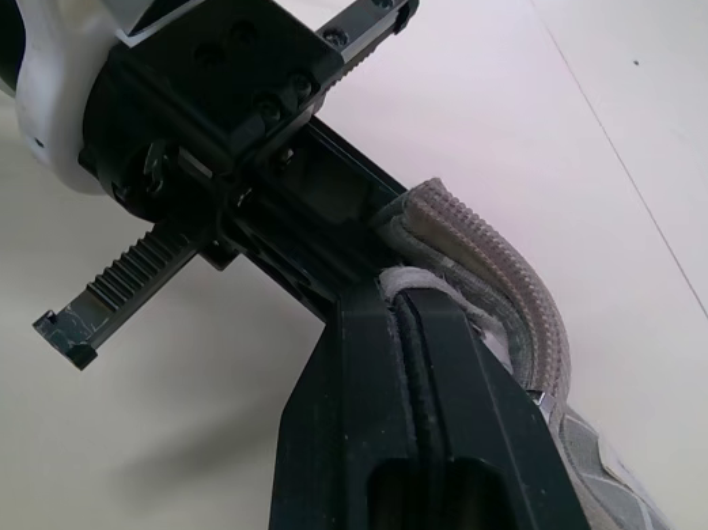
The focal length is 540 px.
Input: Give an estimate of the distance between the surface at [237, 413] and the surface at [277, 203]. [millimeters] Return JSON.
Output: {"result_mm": 72}
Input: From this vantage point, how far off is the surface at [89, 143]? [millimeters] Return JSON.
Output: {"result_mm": 110}
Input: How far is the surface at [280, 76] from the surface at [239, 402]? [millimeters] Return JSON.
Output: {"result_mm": 95}
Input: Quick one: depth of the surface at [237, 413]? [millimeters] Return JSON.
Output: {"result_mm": 158}
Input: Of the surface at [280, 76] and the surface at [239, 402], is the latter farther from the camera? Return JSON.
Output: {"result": true}
